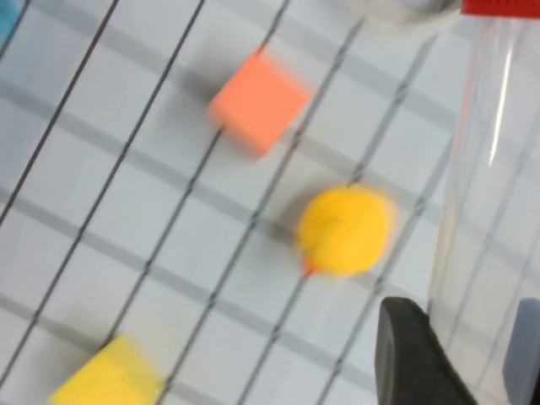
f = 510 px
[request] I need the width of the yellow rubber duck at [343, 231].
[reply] about 49 mm
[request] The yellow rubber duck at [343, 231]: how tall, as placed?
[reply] about 37 mm
